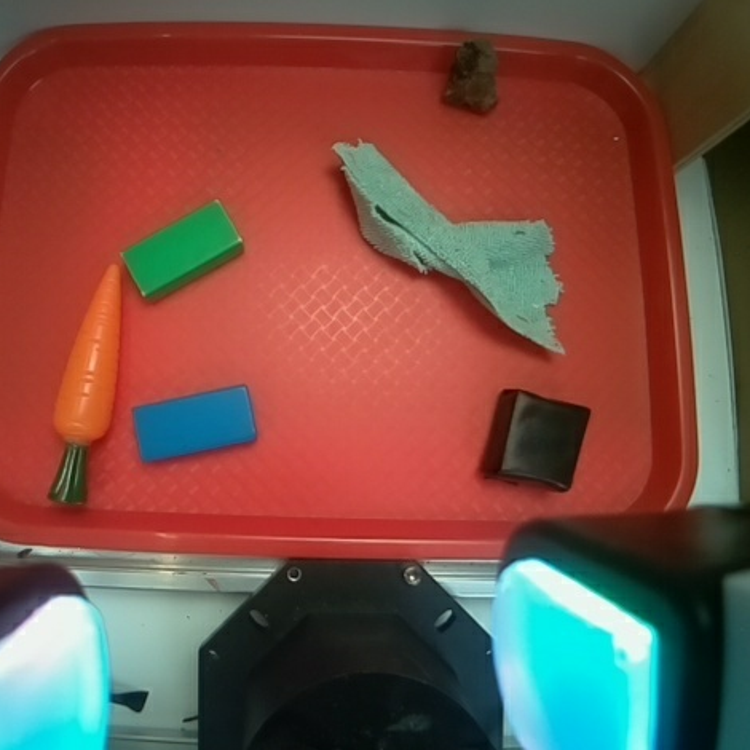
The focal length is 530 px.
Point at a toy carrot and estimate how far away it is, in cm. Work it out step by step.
Pixel: (86, 380)
Opposite edges: (62, 380), (114, 388)
Apparent span = √((114 − 62)² + (388 − 380)²) = 53 px
Real span ≈ 2.6 cm
Depth = focal length × real span ÷ apparent span = 530 × 2.6 ÷ 53 = 26.0 cm
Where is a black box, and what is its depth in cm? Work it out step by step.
Pixel: (536, 438)
Opposite edges: (524, 481), (546, 399)
Apparent span = √((546 − 524)² + (481 − 399)²) = 85 px
Real span ≈ 4.2 cm
Depth = focal length × real span ÷ apparent span = 530 × 4.2 ÷ 85 = 26.2 cm
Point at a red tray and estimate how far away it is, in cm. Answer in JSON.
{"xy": [318, 524], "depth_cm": 26.3}
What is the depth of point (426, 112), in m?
0.29
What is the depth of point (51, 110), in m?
0.29
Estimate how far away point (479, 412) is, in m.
0.27
